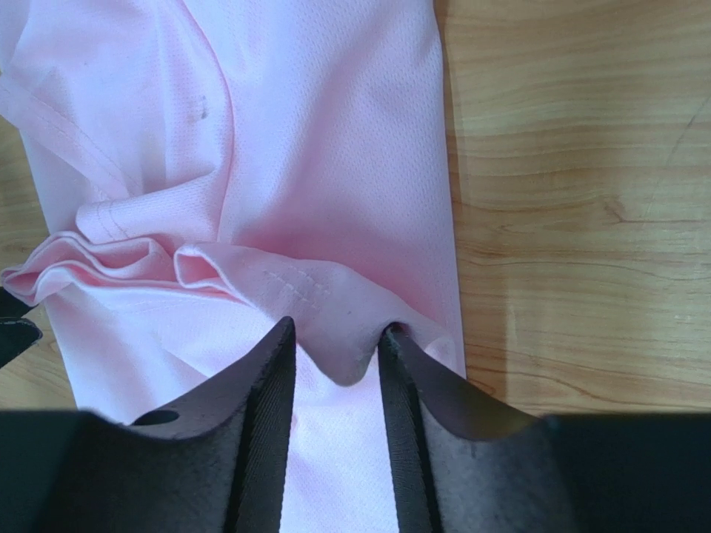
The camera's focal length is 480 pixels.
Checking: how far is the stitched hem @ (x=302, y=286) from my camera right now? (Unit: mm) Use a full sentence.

The stitched hem @ (x=302, y=286) is at a depth of 157 mm.

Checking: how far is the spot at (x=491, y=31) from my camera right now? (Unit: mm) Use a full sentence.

The spot at (x=491, y=31) is at a depth of 142 mm.

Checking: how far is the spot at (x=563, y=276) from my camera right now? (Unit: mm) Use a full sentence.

The spot at (x=563, y=276) is at a depth of 155 mm.

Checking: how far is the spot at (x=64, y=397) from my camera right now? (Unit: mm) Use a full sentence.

The spot at (x=64, y=397) is at a depth of 324 mm.

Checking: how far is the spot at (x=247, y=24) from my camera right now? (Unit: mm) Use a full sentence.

The spot at (x=247, y=24) is at a depth of 164 mm.

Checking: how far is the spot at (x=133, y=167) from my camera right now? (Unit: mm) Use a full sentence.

The spot at (x=133, y=167) is at a depth of 213 mm.

